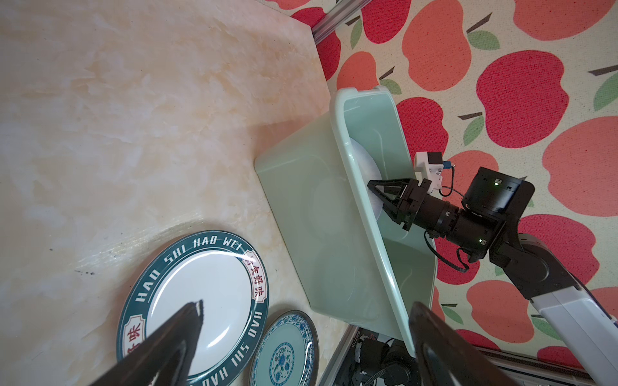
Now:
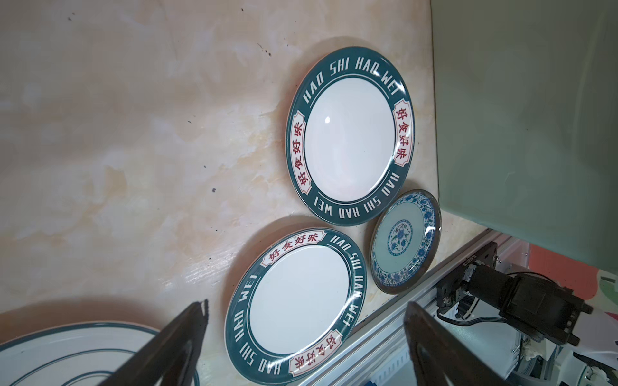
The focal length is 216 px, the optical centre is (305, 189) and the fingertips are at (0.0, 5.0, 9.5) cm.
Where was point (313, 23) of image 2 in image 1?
[143, 227]
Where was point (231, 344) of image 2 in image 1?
out of view
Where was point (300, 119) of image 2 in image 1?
[136, 320]
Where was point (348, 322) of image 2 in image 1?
out of view
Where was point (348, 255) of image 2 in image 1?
out of view
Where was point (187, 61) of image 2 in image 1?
out of view
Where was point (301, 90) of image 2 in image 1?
[132, 294]
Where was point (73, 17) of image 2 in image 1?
out of view
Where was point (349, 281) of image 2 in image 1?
out of view
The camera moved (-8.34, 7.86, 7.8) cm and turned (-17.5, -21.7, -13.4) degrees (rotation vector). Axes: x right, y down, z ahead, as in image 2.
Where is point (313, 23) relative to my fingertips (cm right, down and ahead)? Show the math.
Match in image 1: (143, 227)
Lens distortion: small, but non-square pixels can throw off triangulation
Depth ≈ 21.3 cm
Right of the camera ≈ 0.9 cm
Down from the camera ≈ -15.3 cm
From the fingertips = (right, down, depth) - fingertips = (0.9, -15.3, 21.3) - (0.0, 5.0, 9.5) = (0.9, -20.3, 11.8) cm
Between the fingers? no
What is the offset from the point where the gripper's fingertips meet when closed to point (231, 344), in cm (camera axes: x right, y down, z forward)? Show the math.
Match in image 1: out of view, so can't triangulate
Depth ≈ 22.1 cm
Right of the camera ≈ -7.5 cm
Down from the camera ≈ 14.9 cm
From the fingertips = (right, down, depth) - fingertips = (-7.5, 14.9, 22.1) - (0.0, 5.0, 9.5) = (-7.5, 9.9, 12.6) cm
Between the fingers? no
